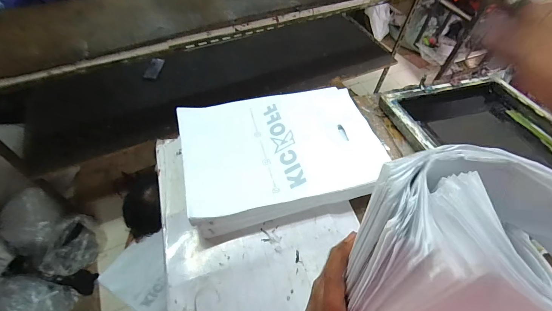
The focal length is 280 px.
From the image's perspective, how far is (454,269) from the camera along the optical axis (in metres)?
0.145

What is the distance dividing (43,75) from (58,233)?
0.876 m

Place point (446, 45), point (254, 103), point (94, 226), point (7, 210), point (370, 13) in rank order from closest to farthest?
point (254, 103) → point (7, 210) → point (94, 226) → point (370, 13) → point (446, 45)

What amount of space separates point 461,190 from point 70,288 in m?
1.617

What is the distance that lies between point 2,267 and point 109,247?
1.431 feet

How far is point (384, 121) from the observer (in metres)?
0.934

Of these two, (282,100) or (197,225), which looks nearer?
(197,225)

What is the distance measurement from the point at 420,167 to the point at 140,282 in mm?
1509

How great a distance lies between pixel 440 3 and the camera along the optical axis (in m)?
2.177

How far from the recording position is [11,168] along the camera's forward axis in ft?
4.646

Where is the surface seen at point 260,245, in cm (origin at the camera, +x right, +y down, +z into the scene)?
(-3.7, 21.0, 65.9)

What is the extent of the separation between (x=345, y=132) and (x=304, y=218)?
287mm

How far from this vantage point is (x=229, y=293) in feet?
1.964

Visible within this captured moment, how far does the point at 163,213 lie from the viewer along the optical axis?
711 mm

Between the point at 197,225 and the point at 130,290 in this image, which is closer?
the point at 197,225

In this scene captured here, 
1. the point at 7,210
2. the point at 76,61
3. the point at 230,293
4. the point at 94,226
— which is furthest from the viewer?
the point at 94,226

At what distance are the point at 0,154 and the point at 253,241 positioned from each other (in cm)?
133.9

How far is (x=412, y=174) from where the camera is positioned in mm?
173

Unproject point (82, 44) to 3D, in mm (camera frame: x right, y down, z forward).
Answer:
(-811, -464, 1182)

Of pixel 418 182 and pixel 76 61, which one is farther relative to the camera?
pixel 76 61

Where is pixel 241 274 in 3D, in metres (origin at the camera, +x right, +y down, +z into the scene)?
(-0.075, 0.262, 0.622)

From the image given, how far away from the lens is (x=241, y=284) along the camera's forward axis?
609 millimetres

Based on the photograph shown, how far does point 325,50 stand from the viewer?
160.5 cm
